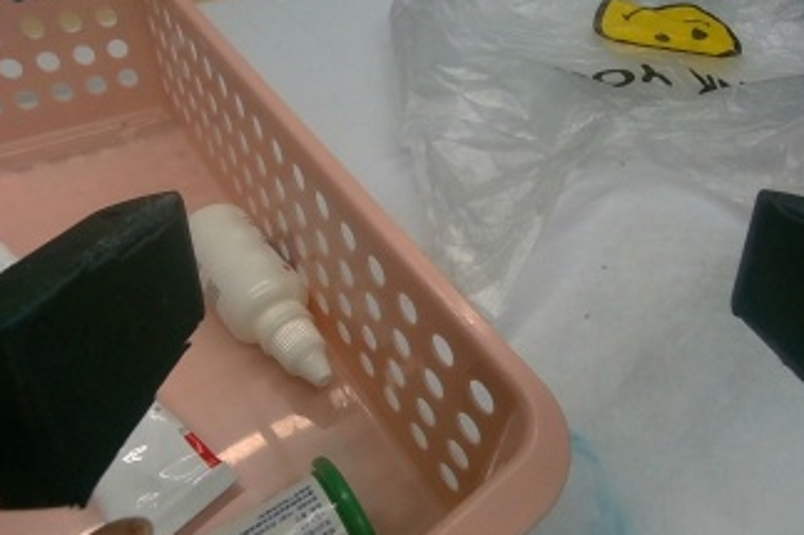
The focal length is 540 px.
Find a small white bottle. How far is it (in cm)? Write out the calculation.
Pixel: (255, 287)
Edges: (226, 325), (296, 269)
Apparent span = √((296 - 226)² + (325 - 269)²) = 90 px
Actual span ≈ 3.1 cm
Distance from the camera = focal length × actual span / apparent span = 540 × 3.1 / 90 = 18.6 cm
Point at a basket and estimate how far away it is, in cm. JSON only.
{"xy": [105, 108], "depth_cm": 27.4}
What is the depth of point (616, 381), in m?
0.21
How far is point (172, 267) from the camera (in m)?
0.07
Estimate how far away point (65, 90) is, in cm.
25.9
